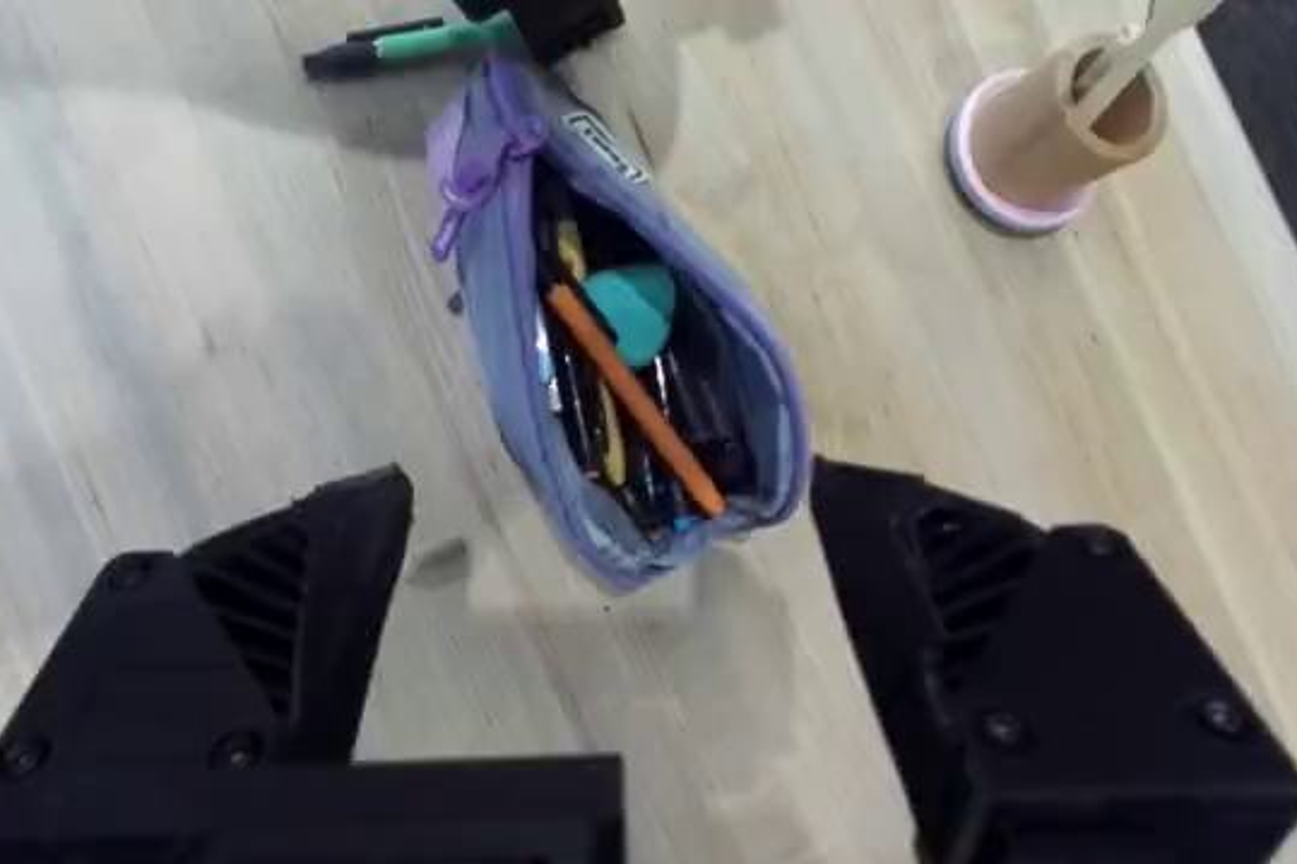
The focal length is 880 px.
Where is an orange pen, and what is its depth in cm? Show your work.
Pixel: (634, 398)
Endpoints: (552, 286), (718, 514)
Size in pixels = sqrt((718 - 552)**2 + (514 - 286)**2) = 282 px
Actual size ~ 11.3 cm
Distance = focal length * actual size / size in pixels = 880 * 11.3 / 282 = 35.3 cm
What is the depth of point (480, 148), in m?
0.306
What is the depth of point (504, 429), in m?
0.319
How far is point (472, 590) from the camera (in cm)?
37.6
